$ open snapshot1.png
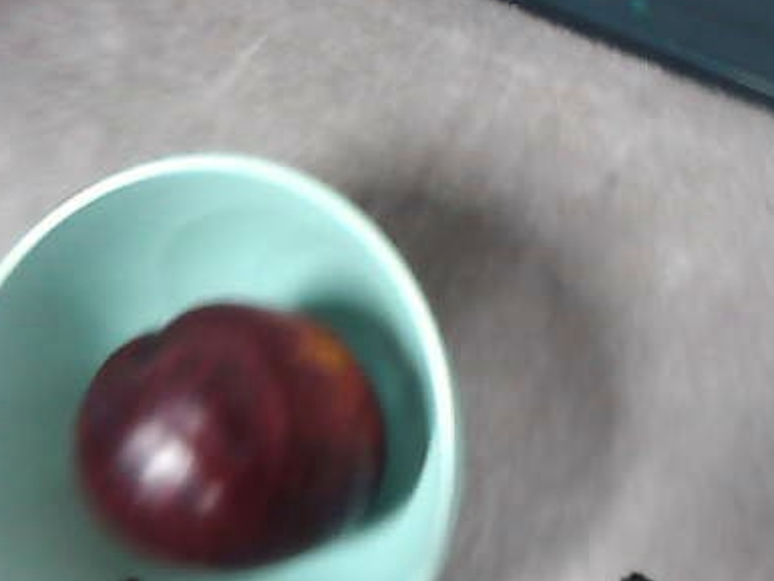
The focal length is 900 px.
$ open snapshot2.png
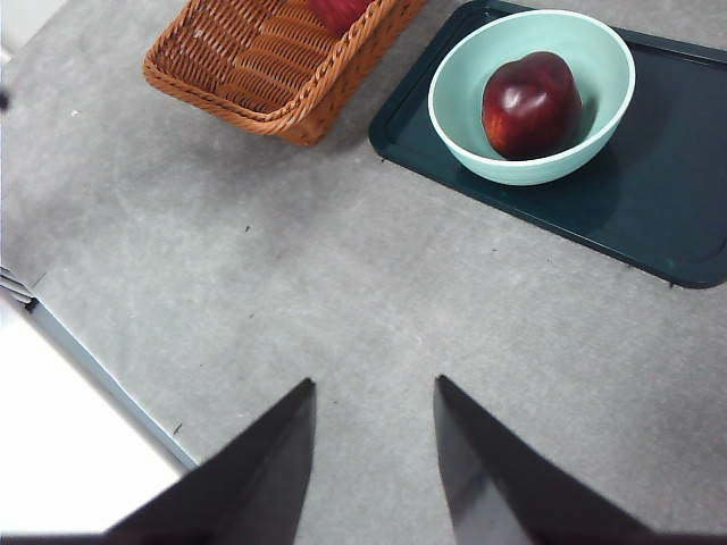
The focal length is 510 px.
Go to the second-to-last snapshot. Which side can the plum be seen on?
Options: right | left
left
